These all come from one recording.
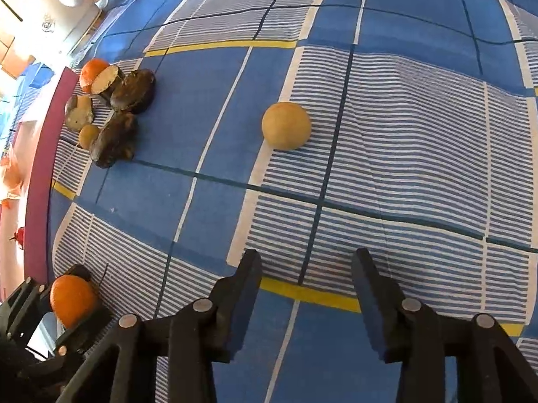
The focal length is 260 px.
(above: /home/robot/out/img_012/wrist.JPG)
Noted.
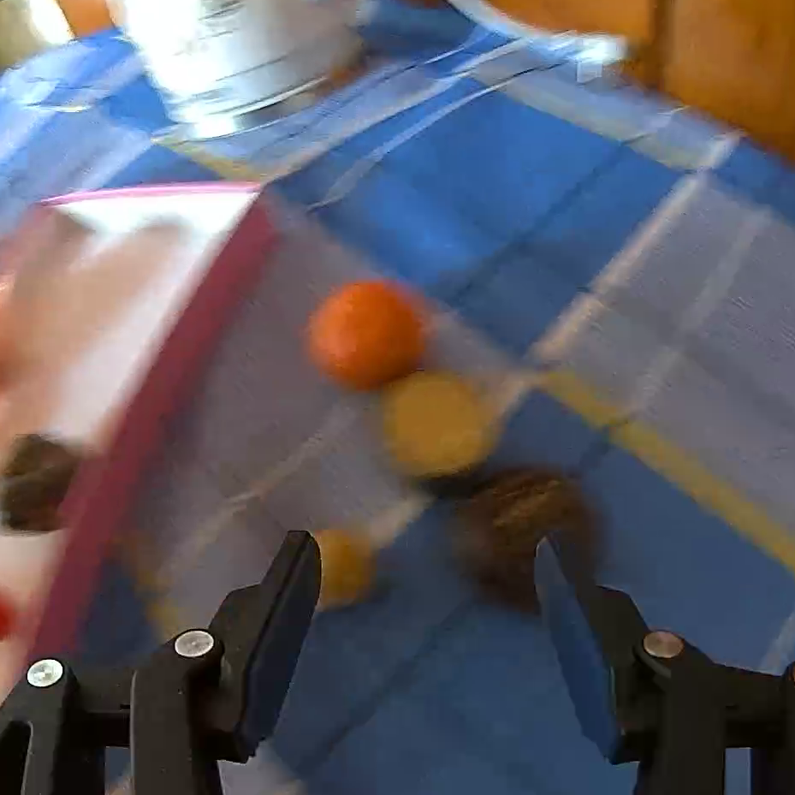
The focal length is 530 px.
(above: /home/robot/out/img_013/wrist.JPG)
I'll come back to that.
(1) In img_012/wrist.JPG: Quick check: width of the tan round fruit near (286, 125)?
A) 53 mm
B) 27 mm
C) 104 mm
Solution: B
